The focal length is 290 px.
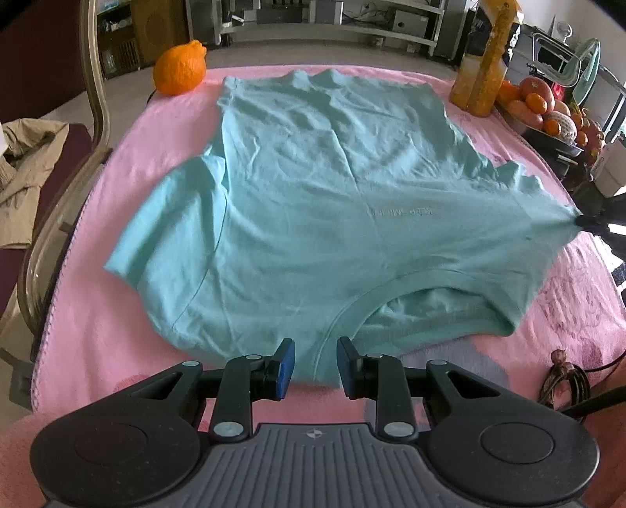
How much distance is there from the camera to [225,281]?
214 millimetres

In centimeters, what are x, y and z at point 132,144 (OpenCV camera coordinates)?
(-25.8, -18.5, 32.0)

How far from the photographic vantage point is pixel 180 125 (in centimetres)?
34.2

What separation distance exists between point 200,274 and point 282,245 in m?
0.070

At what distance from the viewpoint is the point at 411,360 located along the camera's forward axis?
0.194m

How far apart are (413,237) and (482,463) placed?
0.226 meters

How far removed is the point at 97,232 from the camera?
0.788ft

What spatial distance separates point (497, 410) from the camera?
0.198 ft

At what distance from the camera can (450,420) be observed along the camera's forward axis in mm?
61

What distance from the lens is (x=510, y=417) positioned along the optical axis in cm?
5.7

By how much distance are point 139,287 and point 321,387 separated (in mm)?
153

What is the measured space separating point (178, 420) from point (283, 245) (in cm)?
18.6

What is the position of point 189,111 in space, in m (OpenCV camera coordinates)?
(-0.194, -0.252, 0.365)

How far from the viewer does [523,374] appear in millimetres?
189

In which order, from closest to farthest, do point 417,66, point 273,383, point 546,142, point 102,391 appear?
point 273,383 → point 102,391 → point 546,142 → point 417,66

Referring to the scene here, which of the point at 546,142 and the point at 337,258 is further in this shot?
the point at 546,142

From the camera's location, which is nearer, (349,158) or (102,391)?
(102,391)

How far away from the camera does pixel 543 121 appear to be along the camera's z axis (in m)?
0.373

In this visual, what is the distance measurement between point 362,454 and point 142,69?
100.80 inches

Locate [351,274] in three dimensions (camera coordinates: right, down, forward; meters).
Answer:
(0.028, -0.001, 0.226)

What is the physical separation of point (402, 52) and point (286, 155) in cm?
236.3

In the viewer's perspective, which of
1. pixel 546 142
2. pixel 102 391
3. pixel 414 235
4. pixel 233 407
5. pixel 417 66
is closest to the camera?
pixel 233 407

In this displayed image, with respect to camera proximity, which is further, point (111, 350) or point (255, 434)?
point (111, 350)
